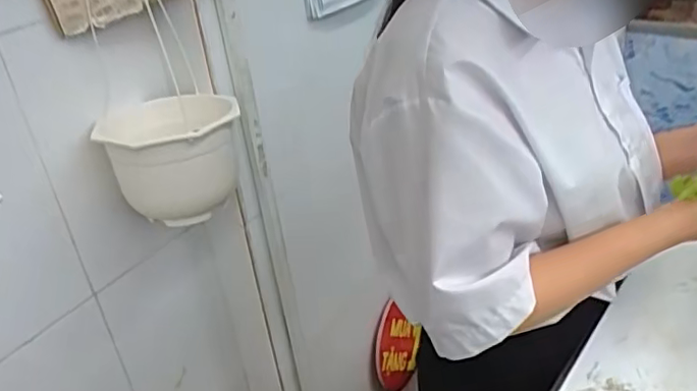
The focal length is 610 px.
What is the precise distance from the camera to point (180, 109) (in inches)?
38.34

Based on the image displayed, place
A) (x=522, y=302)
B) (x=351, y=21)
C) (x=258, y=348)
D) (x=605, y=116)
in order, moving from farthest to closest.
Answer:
(x=351, y=21) > (x=258, y=348) > (x=605, y=116) > (x=522, y=302)

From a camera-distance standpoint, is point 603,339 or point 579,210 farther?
point 603,339

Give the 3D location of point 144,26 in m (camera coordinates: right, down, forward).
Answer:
(-0.337, -0.278, 1.006)

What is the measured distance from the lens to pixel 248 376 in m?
1.327

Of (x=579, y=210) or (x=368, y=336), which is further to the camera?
(x=368, y=336)

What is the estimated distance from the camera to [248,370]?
1.316 meters

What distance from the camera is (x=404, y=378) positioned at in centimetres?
175.6

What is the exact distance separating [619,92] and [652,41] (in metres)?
1.425

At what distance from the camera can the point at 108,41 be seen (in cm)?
101.3

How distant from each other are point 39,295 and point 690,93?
179.5cm

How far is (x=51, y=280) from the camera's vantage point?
957mm

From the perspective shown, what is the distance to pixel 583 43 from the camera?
62.5 centimetres

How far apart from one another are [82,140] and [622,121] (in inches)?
30.29

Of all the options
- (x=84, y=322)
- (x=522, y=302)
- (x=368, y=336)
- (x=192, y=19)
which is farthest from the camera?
(x=368, y=336)

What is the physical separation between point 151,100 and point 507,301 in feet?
2.387

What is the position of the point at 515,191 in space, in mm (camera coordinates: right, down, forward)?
(135, -3, 493)

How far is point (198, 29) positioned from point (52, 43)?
292 mm

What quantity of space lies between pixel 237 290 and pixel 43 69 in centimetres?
51.2

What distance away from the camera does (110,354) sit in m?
1.051

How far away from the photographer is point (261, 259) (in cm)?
123.1

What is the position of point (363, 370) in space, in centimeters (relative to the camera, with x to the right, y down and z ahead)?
(4.2, 49.8, 174.0)

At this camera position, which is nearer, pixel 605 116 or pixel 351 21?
pixel 605 116
